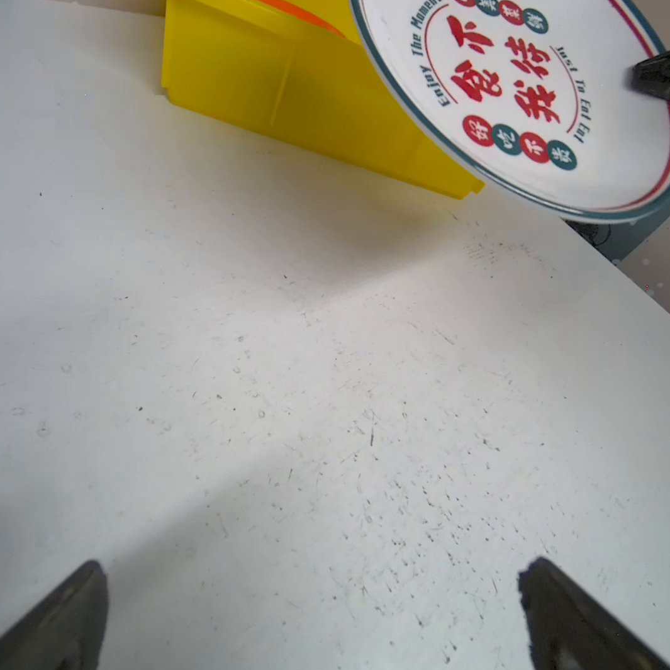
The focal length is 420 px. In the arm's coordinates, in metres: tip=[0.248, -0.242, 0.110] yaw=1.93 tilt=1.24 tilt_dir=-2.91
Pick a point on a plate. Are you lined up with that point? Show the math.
Plate: pixel (507, 53)
Where the gripper would land if lowered vertically: (220, 653)
Error right in the picture ≈ 0.088 m
Error up in the picture ≈ 0.238 m
Picture right, in the arm's axes = (cos(yaw), sin(yaw)) = (cos(1.93), sin(1.93)) = (-0.352, 0.936)
Picture up, in the arm's axes = (-sin(yaw), cos(yaw)) = (-0.936, -0.352)
Move = error right · picture right + error up · picture up = 0.088 · (-0.352, 0.936) + 0.238 · (-0.936, -0.352) = (-0.254, -0.001) m
New position = tip + move = (0.248, -0.242) + (-0.254, -0.001) = (-0.006, -0.243) m
Distance to move = √((-0.254)² + (-0.001)²) = 0.254 m
Lined up (within 0.02 m)? 0.254 ≥ 0.02, so no
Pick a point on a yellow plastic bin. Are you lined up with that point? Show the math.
Yellow plastic bin: pixel (272, 69)
Where the gripper would land if lowered vertically: (220, 653)
Error right in the picture ≈ -0.026 m (measured in the arm's xy plane; from this camera angle, the point appears right of the landing spot)
Error up in the picture ≈ 0.379 m
Picture right, in the arm's axes = (cos(yaw), sin(yaw)) = (cos(1.93), sin(1.93)) = (-0.352, 0.936)
Picture up, in the arm's axes = (-sin(yaw), cos(yaw)) = (-0.936, -0.352)
Move = error right · picture right + error up · picture up = -0.026 · (-0.352, 0.936) + 0.379 · (-0.936, -0.352) = (-0.346, -0.158) m
New position = tip + move = (0.248, -0.242) + (-0.346, -0.158) = (-0.098, -0.400) m
Distance to move = √((-0.346)² + (-0.158)²) = 0.380 m
Lined up (within 0.02 m)? 0.380 ≥ 0.02, so no
